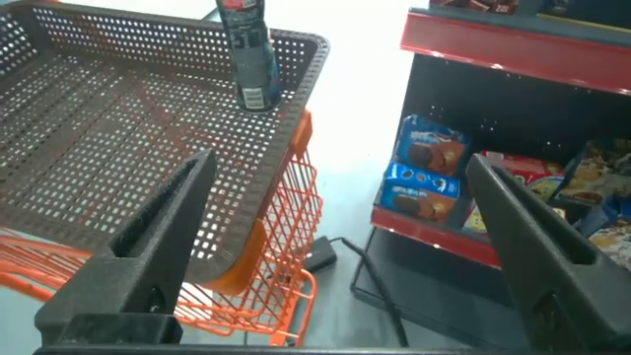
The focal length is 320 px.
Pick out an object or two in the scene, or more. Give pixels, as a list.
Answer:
- basket (117, 128)
- can (247, 54)

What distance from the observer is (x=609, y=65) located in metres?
0.336

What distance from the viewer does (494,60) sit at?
0.368 meters

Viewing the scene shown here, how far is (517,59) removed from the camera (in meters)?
0.360

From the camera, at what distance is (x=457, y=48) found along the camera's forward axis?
1.214ft
